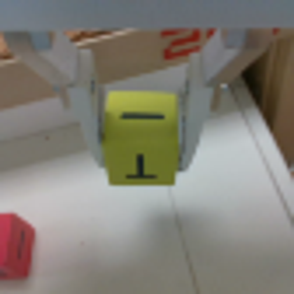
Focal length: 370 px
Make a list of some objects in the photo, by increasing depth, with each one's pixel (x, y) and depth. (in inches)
cardboard box: [127, 54]; 8.7 in
red block: [15, 236]; 9.3 in
cardboard box: [271, 78]; 11.6 in

